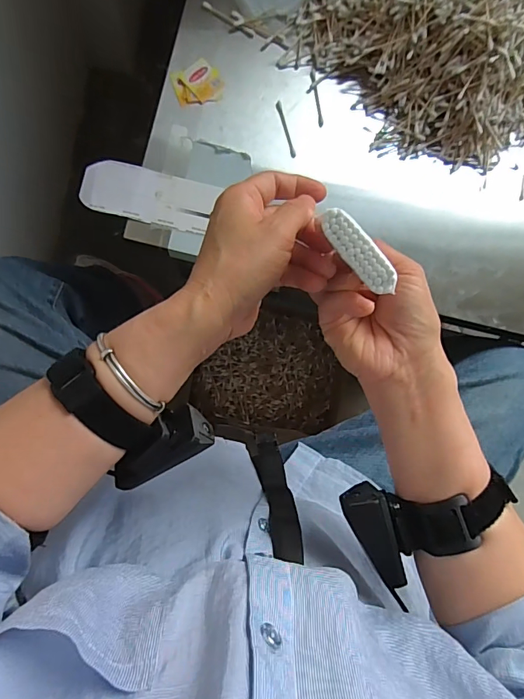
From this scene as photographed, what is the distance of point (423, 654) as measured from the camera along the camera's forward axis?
24.8cm

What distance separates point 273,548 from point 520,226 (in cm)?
48.4

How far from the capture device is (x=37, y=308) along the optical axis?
507 mm

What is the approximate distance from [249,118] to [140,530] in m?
0.468

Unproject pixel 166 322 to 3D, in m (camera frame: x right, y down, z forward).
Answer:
(-0.057, -0.016, 0.261)

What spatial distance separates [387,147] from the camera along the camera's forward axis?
1.783 ft

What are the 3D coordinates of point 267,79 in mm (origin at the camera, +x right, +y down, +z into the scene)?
(7, -330, 538)

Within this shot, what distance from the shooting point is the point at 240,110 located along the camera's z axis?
20.97 inches

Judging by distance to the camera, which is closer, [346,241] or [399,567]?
[346,241]

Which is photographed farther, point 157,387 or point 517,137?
point 517,137

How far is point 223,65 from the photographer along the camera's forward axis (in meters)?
0.533

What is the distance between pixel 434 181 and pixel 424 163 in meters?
0.025

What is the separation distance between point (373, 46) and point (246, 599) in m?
0.592

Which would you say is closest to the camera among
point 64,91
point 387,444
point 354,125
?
point 387,444

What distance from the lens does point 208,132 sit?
0.526 m

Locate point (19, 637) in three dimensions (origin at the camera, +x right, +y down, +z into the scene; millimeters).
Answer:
(-108, 129, 197)

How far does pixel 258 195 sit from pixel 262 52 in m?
0.354

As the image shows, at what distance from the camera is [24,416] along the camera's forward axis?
0.841 ft

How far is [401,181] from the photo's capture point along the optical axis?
0.545 meters

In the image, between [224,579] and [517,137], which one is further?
[517,137]

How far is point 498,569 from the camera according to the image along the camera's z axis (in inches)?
11.25

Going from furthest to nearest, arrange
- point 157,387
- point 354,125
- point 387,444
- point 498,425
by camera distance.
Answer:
point 354,125 → point 498,425 → point 387,444 → point 157,387

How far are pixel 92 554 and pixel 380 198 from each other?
485 millimetres
